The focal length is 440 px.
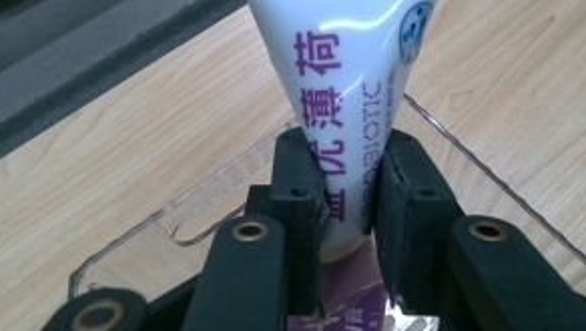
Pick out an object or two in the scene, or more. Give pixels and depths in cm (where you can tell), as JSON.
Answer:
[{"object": "clear plastic box", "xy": [516, 199]}, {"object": "white tube", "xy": [346, 49], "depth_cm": 7.3}]

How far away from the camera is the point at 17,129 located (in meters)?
1.183

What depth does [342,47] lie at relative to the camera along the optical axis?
2.85 inches

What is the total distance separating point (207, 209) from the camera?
135mm

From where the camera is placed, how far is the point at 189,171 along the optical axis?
27.2cm

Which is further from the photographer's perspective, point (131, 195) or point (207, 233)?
point (131, 195)

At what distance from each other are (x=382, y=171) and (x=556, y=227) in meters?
0.174

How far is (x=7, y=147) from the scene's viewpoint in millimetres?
1157

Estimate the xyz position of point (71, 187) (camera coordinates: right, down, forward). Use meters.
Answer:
(-0.140, 0.014, 0.278)

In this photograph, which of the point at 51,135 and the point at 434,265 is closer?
the point at 434,265

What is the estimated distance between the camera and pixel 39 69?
129.6 cm

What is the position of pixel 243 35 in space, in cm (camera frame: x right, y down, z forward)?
(-3.8, -10.1, 33.1)

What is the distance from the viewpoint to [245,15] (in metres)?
0.343

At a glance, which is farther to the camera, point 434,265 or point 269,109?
point 269,109

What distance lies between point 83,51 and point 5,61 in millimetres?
262

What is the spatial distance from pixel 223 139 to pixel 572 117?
0.211m

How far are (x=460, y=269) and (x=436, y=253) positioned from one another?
1.1 centimetres

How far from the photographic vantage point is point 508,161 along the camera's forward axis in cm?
24.2
